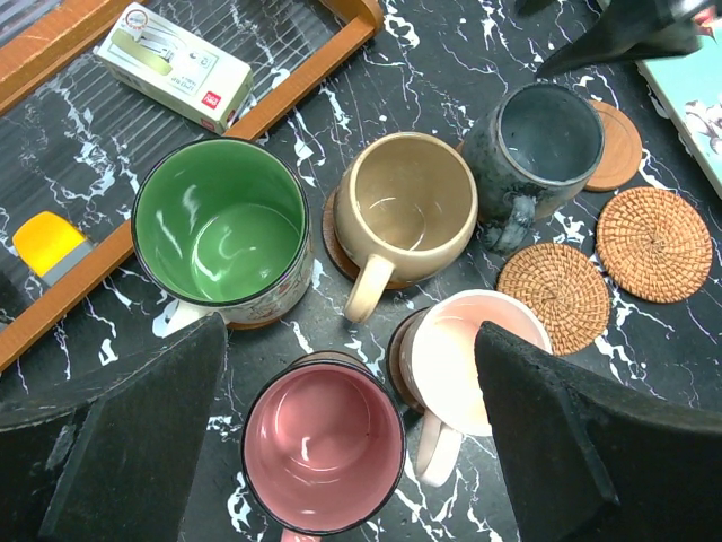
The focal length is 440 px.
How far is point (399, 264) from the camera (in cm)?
28.9
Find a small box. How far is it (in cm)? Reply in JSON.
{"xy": [149, 53], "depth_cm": 35.4}
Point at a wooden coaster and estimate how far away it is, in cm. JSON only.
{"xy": [652, 239], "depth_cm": 39.1}
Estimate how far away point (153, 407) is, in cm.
9.9
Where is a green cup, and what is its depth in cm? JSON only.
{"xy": [219, 223], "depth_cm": 35.1}
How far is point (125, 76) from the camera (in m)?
0.36
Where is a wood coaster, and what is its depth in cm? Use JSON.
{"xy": [621, 163], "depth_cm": 40.3}
